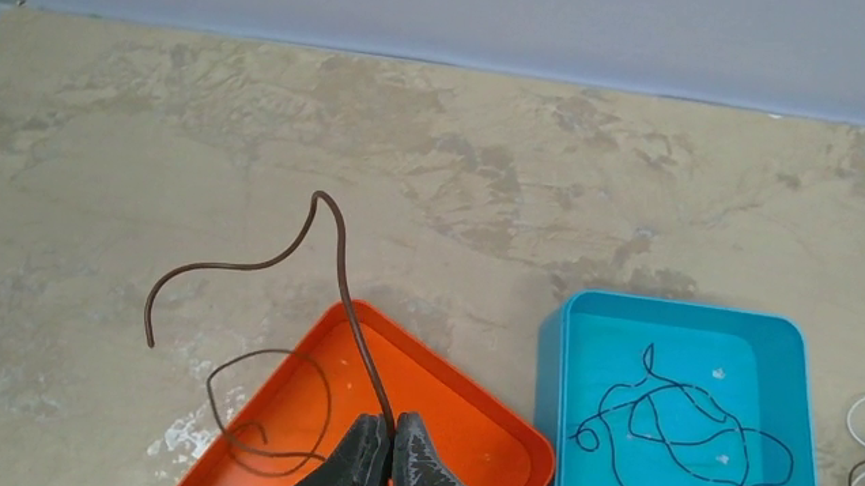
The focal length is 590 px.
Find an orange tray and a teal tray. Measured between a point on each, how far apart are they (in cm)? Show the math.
Orange tray: pixel (478, 430), depth ≈ 43.3 cm
Teal tray: pixel (790, 445), depth ≈ 42.4 cm
Difference in the image plane ≈ 22.8 cm
Depth difference = 43.3 − 42.4 = 0.9 cm
Distance = √(difference in the image plane² + depth difference²) = √(22.8² + 0.9²) = 22.8 cm
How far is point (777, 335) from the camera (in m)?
0.442
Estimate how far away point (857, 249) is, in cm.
52.1
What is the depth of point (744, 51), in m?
0.499
